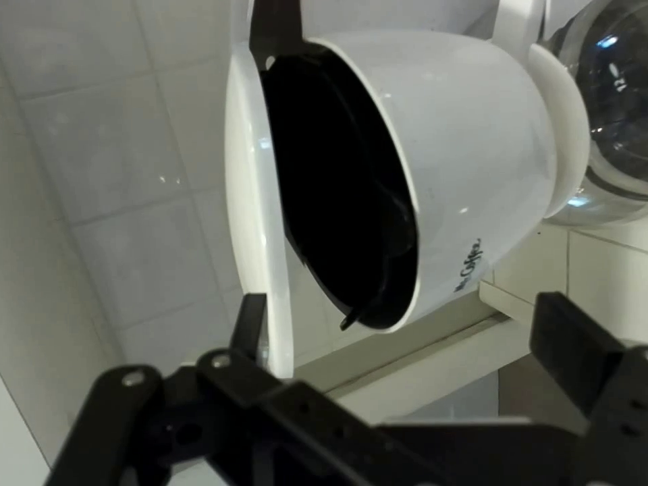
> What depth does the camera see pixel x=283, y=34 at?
0.213 m, roughly.
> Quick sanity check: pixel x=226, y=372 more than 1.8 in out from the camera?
yes
